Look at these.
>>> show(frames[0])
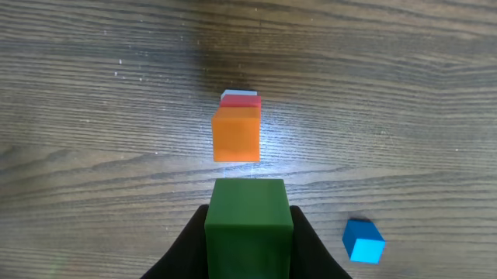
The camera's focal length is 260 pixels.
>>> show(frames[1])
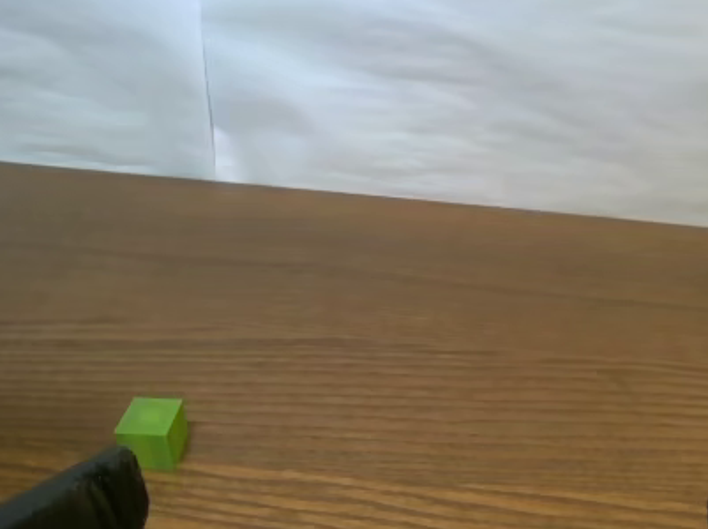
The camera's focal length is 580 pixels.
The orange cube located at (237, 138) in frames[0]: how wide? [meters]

0.025

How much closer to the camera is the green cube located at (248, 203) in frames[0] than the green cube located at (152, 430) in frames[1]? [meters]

0.213

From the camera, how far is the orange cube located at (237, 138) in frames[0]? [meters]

0.142

